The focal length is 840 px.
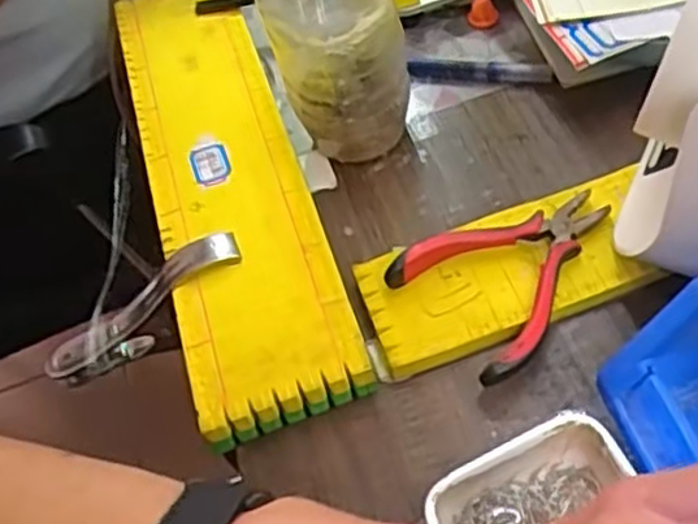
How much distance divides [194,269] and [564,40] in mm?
242

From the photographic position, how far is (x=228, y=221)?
464mm

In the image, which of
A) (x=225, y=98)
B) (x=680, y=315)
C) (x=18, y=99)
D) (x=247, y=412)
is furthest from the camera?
(x=18, y=99)

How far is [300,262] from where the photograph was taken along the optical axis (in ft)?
1.42

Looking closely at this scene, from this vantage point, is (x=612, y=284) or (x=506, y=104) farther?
(x=506, y=104)

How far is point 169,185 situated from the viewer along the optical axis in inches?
18.96

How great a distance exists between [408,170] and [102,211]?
1.009ft

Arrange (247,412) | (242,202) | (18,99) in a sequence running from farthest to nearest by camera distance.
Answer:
(18,99)
(242,202)
(247,412)

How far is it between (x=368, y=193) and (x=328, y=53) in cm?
8.9

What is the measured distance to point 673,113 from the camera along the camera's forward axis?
1.017 ft

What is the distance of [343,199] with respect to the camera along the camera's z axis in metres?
0.49

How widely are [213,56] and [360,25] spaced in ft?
0.52

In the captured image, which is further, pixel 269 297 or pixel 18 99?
pixel 18 99

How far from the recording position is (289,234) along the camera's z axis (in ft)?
1.46

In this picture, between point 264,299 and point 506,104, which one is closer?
point 264,299

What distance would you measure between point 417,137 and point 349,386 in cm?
17.6

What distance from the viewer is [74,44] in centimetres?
71.0

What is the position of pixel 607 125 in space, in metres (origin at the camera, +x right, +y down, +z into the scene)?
(0.152, -0.080, 0.478)

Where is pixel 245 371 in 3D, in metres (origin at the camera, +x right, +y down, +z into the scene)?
(-0.047, 0.050, 0.398)

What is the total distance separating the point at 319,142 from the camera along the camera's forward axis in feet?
1.65

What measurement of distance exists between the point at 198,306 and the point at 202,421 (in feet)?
0.21

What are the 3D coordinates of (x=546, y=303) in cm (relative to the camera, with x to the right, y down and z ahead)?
(9.4, 2.0, 39.7)

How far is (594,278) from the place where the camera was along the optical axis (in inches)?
16.13
